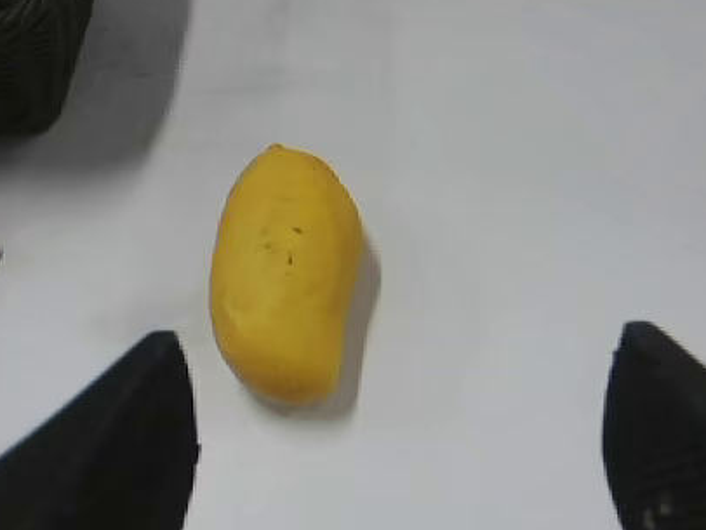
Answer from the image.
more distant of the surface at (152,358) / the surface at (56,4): The surface at (56,4).
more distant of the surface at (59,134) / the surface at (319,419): The surface at (59,134).
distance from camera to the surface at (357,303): 393 mm.
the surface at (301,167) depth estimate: 368 mm.
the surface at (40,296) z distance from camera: 403 mm.
